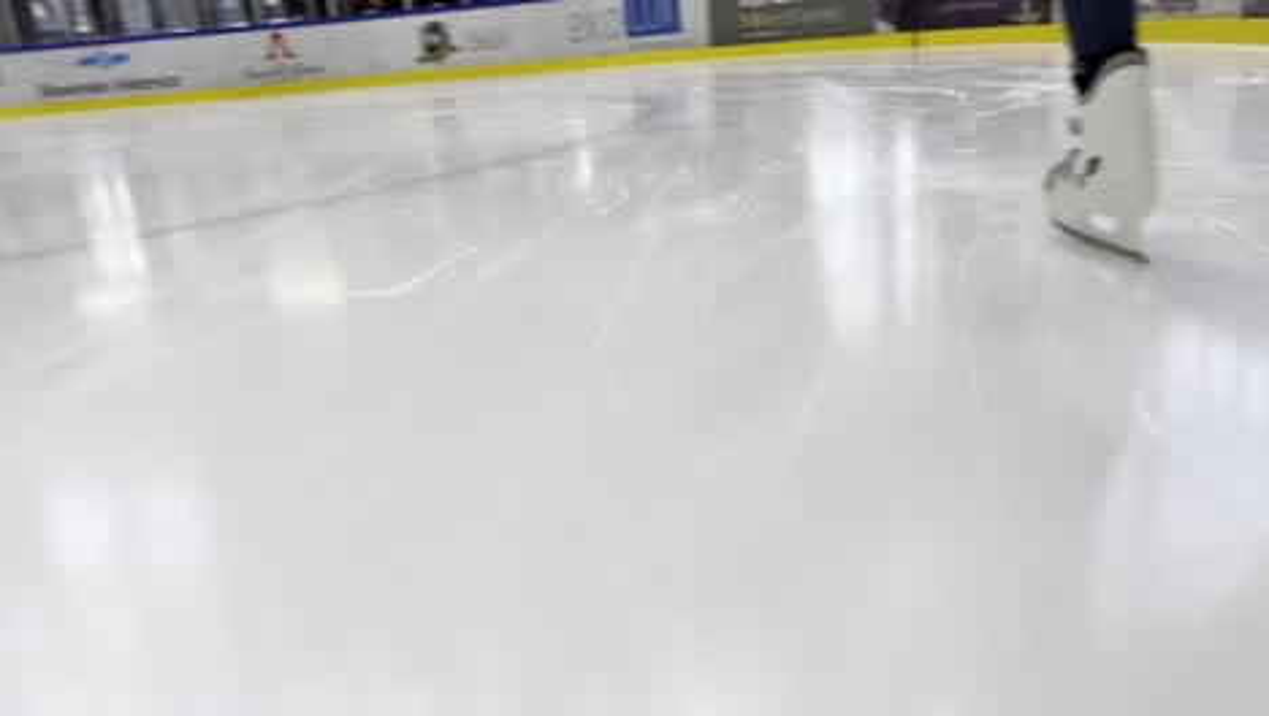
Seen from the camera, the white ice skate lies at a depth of 1.71 m.
